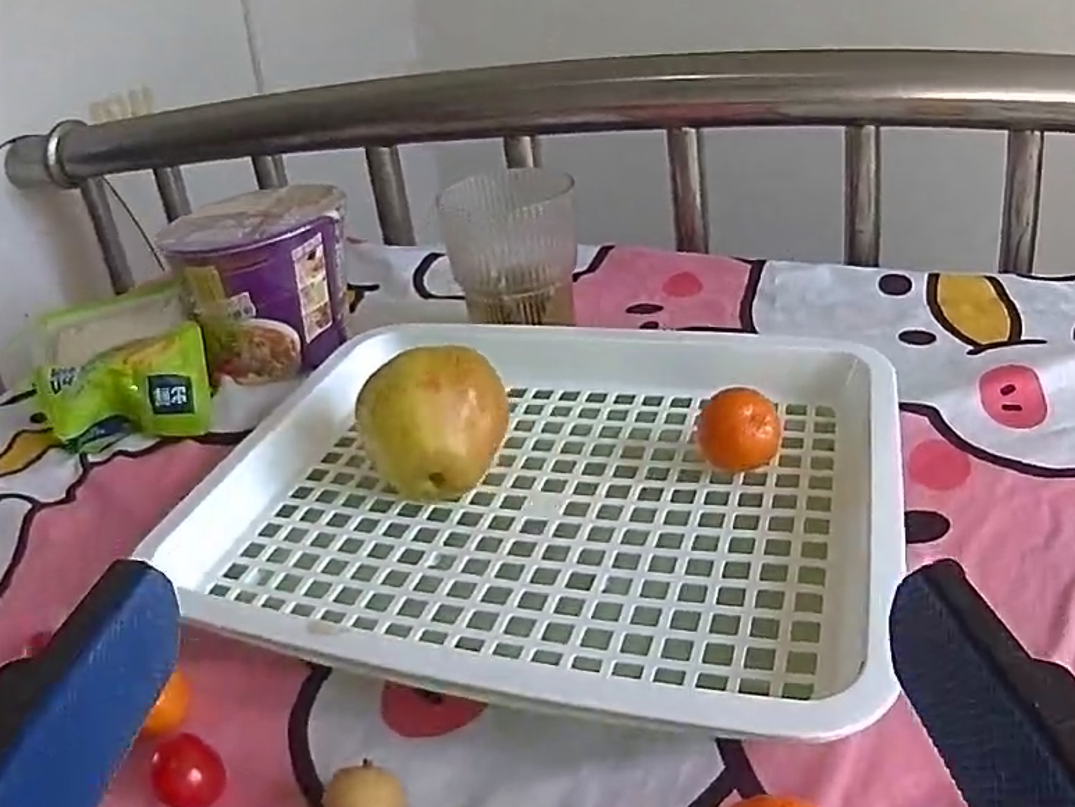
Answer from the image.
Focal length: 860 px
A grasp on the pear near column 435, row 405 requires a jaw opening of about 2.8in.
The distance from the camera to the pear near column 435, row 405 comes out to 14.9in.
Measured from the camera, the tray is 13.4in away.
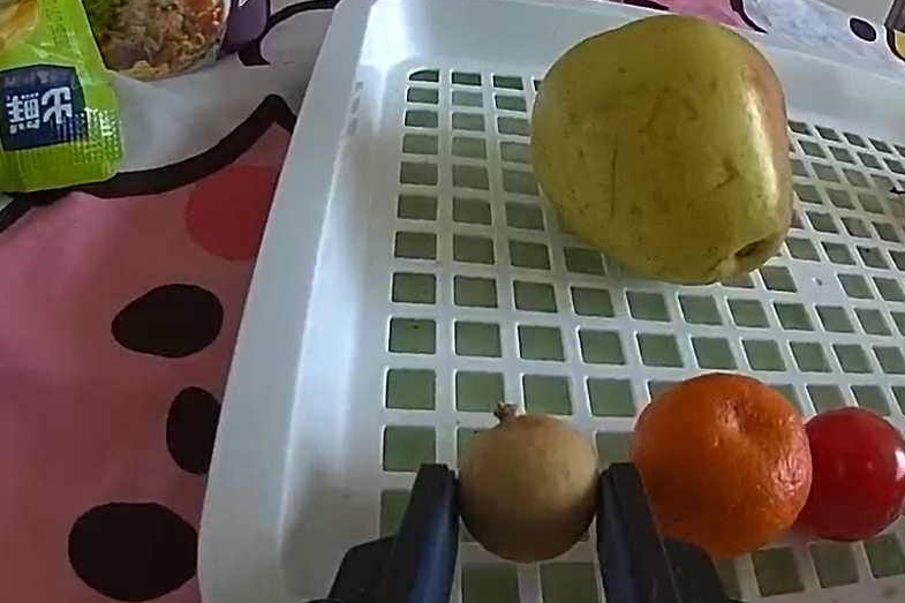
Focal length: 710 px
The distance from the camera to the red tomato comes out to 5.3in.
Measured from the camera, the pear near column 660, row 135 is 6.1in away.
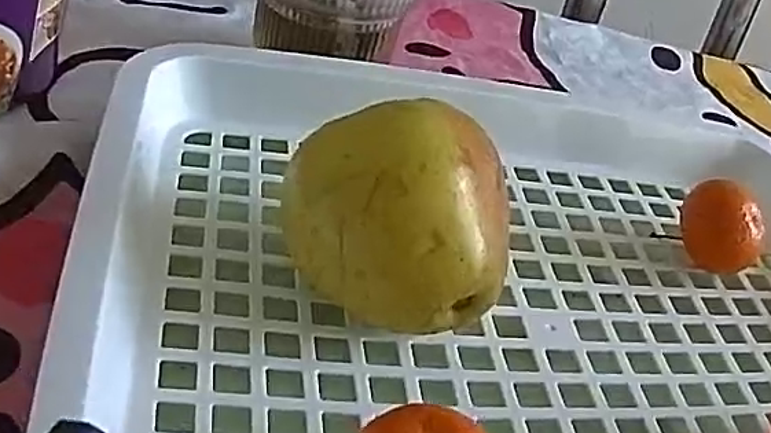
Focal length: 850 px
The distance from the camera to the white slotted tray comes out to 11.0in.
Measured from the camera, the big yellow-green pear is 9.2in away.
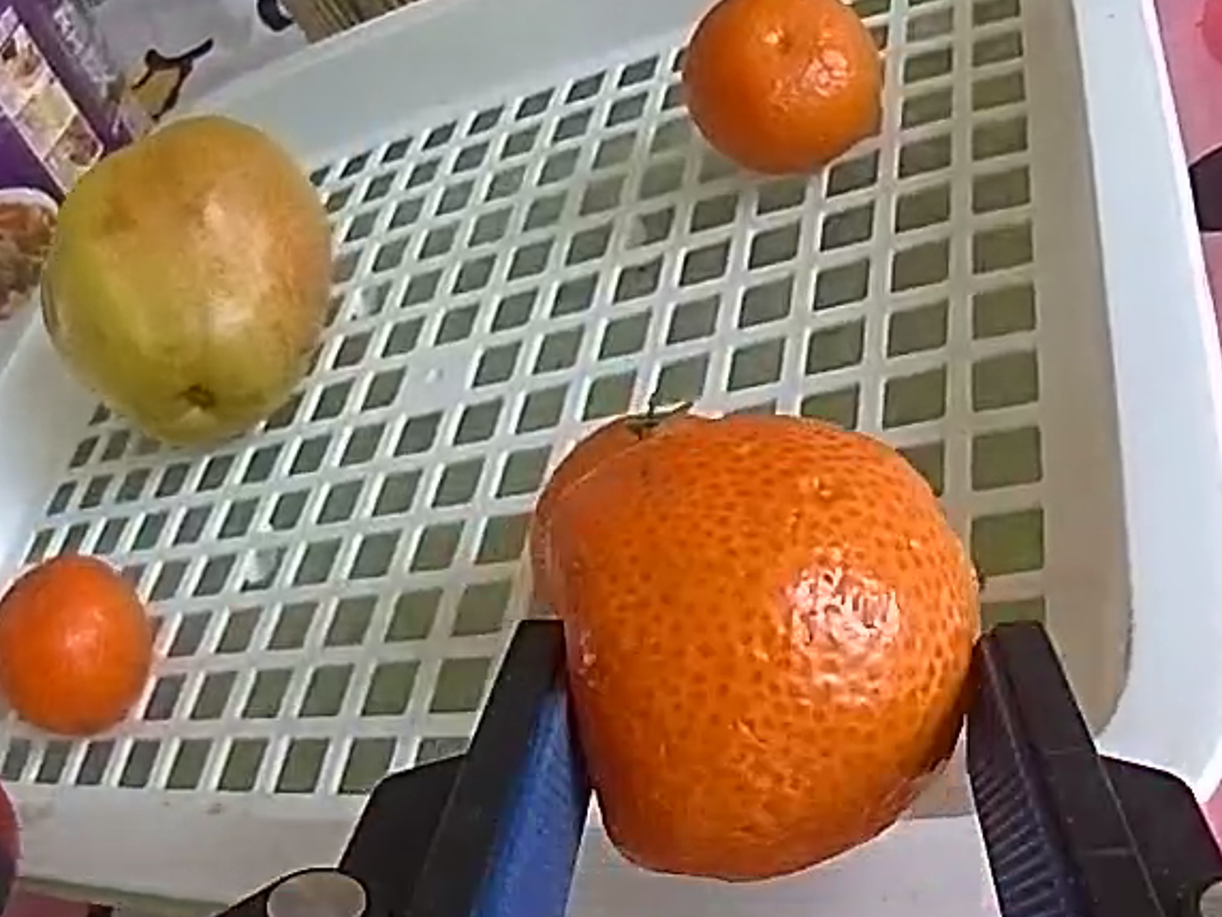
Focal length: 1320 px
The distance from the camera to the mandarin near column 770, row 595 comes out to 4.1in.
Measured from the camera, the white slotted tray is 8.9in away.
